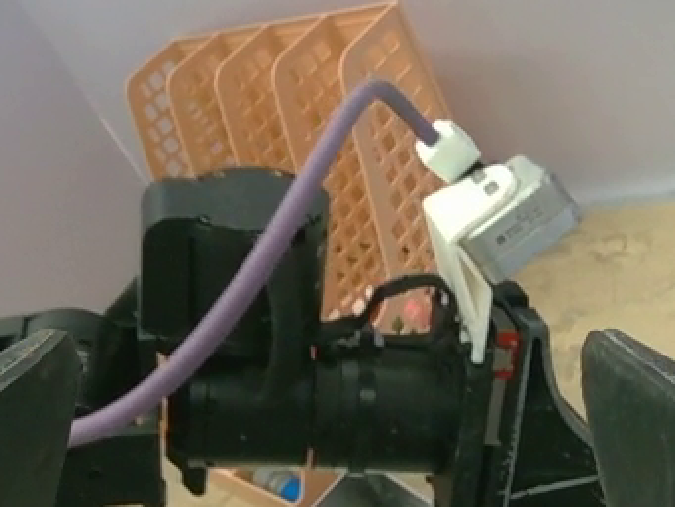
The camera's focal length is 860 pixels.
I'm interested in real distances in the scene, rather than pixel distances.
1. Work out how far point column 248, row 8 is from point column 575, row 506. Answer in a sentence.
The 3D distance between point column 248, row 8 and point column 575, row 506 comes to 63.2 centimetres.
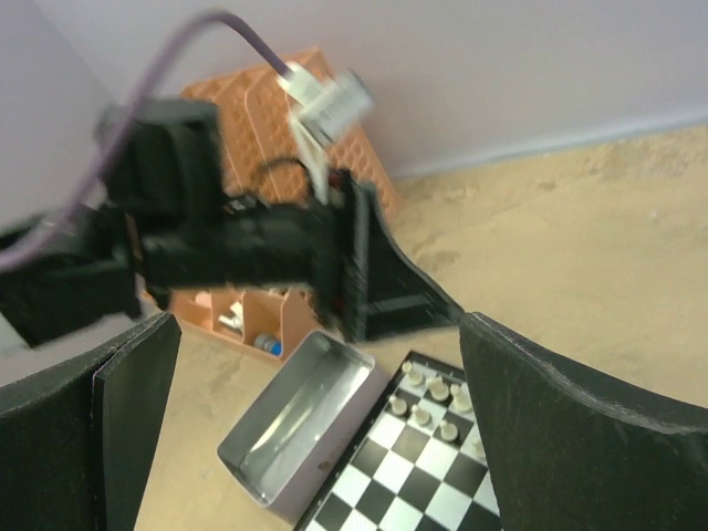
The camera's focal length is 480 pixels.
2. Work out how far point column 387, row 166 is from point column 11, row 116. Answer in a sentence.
The 3D distance between point column 387, row 166 and point column 11, row 116 comes to 63.3 centimetres.
